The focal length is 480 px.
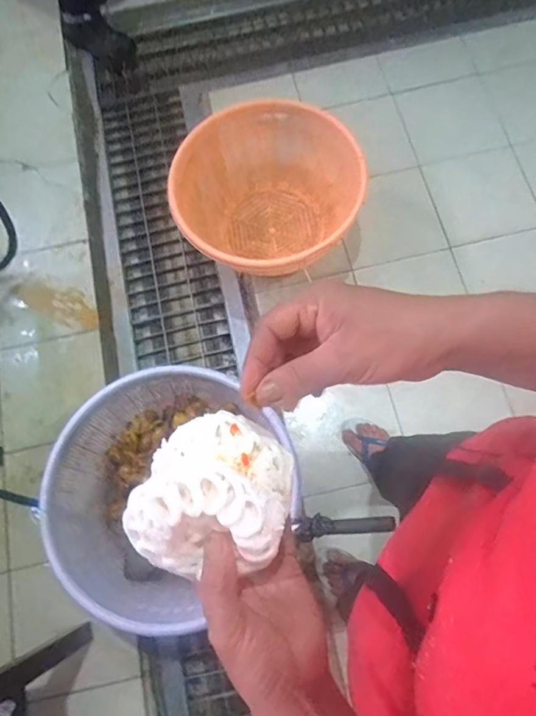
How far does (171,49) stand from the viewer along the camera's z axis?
1.80m

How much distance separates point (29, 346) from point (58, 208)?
1.503 ft

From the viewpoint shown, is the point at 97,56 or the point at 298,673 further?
the point at 97,56

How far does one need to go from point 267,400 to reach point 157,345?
121.5 centimetres

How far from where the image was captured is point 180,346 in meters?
1.48

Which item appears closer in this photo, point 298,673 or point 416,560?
point 298,673

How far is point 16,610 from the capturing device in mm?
1222

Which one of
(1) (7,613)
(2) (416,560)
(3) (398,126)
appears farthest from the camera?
(3) (398,126)

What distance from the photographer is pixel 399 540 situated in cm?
50.0

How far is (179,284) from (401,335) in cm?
131.2

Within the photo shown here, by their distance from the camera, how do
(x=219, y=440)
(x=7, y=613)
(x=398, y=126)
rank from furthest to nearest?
1. (x=398, y=126)
2. (x=7, y=613)
3. (x=219, y=440)

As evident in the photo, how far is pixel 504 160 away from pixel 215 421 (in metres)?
1.51

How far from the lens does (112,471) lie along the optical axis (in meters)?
1.11

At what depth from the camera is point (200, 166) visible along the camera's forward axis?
4.636 ft

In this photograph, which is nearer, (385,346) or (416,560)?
(385,346)

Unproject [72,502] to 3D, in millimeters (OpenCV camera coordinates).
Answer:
(-425, 313, 1049)

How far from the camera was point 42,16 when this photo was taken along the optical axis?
1.80m

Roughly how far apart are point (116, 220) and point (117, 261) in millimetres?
139

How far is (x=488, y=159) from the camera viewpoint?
57.27 inches

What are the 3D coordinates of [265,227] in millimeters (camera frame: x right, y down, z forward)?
(-8, -404, 1493)

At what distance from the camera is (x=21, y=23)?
5.850ft

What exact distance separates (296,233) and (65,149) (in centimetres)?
83.3

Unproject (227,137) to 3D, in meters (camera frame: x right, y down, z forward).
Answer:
(-0.120, -0.653, 1.434)
